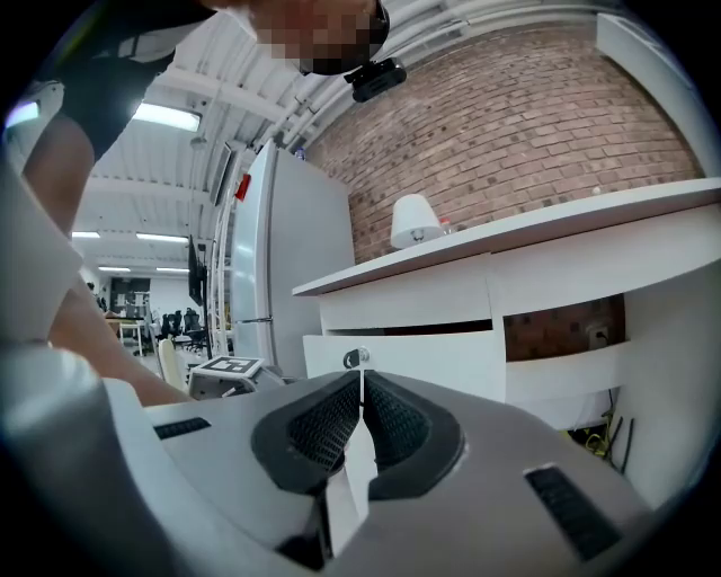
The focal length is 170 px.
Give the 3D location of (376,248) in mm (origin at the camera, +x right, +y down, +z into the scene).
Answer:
(81, -212, 934)

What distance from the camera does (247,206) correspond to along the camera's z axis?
2.137ft

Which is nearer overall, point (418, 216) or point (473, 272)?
point (473, 272)

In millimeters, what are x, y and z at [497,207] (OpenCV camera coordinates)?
(550, -320, 549)

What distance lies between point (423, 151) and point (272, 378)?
3.603ft

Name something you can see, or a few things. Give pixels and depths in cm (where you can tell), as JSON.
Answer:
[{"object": "tall fridge", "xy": [282, 271], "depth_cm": 58.9}, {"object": "white drawer", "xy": [434, 358]}]

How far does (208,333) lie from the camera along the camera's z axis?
1.733m

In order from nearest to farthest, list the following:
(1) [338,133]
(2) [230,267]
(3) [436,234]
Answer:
(3) [436,234]
(2) [230,267]
(1) [338,133]

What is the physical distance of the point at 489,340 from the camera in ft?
0.529

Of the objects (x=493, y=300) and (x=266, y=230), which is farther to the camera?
(x=266, y=230)

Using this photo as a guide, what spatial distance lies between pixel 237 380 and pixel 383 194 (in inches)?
40.52

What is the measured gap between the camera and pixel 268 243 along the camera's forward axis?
559 millimetres

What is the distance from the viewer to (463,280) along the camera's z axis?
0.613ft

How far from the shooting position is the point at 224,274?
2.882ft

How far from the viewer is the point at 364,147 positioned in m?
1.011

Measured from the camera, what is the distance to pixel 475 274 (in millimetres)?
177

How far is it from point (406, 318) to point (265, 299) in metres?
0.482

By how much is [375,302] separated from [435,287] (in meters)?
0.098
